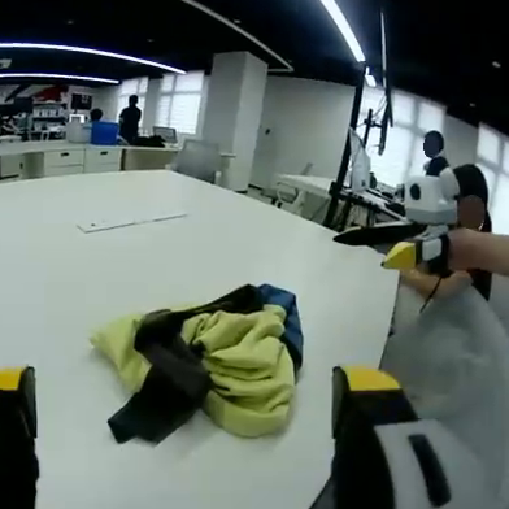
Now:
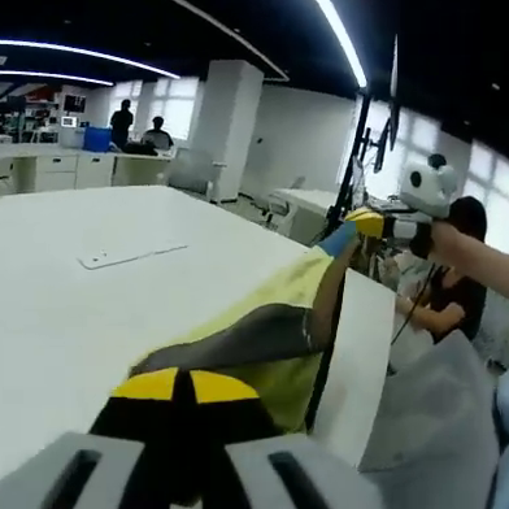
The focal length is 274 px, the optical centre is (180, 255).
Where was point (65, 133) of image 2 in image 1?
[73, 129]
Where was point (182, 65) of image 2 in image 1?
[186, 60]
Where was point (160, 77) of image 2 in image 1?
[165, 73]
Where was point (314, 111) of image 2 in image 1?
[321, 99]
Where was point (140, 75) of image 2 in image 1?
[146, 72]
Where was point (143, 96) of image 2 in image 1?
[150, 92]
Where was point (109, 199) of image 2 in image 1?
[111, 180]
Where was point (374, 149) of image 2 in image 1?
[377, 130]
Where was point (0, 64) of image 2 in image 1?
[5, 67]
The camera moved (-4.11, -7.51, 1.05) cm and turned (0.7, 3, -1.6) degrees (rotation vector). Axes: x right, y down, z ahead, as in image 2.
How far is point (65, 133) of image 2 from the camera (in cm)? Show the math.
Match in image 1: (73, 129)
Lens distortion: too large to triangulate
Estimated depth ~ 261.8 cm
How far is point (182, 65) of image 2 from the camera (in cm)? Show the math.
Match in image 1: (186, 60)
Lens distortion: too large to triangulate
Estimated depth ~ 488.1 cm
